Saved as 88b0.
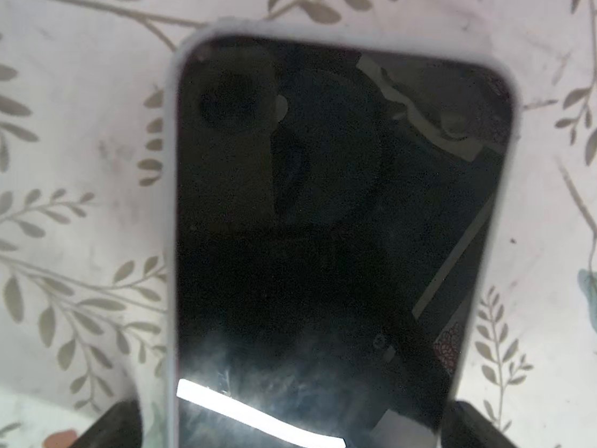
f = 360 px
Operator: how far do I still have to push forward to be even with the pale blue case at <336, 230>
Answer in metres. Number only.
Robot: 0.012
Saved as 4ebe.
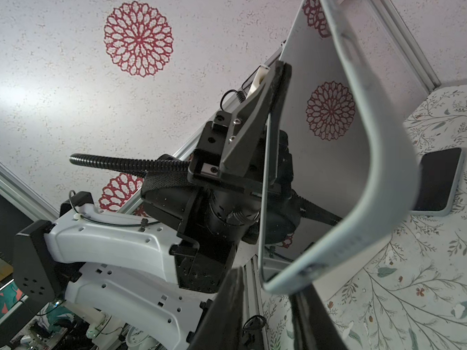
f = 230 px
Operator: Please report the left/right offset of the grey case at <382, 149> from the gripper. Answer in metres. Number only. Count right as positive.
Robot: 0.022
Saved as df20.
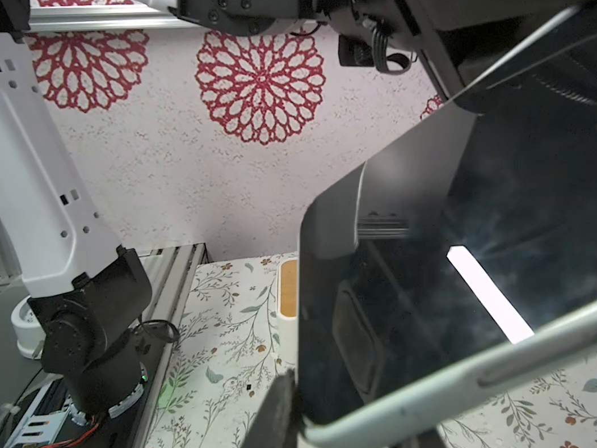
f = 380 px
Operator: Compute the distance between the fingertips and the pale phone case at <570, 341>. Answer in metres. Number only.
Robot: 0.057
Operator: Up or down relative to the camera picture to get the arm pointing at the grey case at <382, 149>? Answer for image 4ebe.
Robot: up
